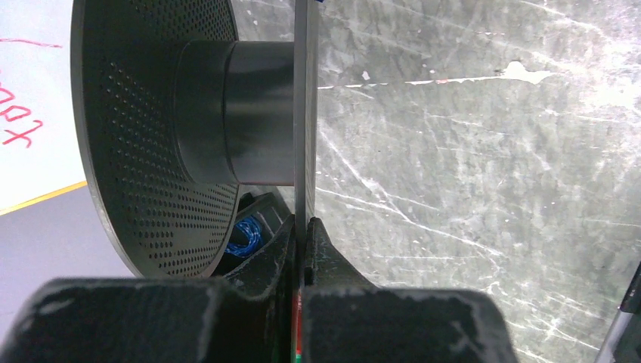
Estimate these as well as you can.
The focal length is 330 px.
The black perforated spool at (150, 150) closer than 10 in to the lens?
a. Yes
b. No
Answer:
a
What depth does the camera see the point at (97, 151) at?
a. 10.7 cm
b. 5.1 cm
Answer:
a
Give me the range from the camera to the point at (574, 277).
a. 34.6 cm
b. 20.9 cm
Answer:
a
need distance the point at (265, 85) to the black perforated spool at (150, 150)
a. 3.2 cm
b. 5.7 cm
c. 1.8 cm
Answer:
b
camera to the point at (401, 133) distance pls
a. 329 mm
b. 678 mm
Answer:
a
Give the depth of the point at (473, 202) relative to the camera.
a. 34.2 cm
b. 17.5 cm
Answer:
a
